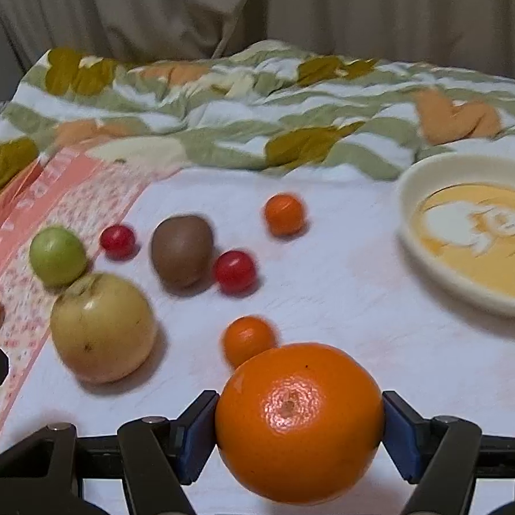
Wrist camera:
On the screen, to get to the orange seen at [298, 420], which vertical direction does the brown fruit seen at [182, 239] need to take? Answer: down
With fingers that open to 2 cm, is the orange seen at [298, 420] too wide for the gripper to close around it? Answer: Yes
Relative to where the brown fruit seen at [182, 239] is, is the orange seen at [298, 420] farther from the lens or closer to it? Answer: closer
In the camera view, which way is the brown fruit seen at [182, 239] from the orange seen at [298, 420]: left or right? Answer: left
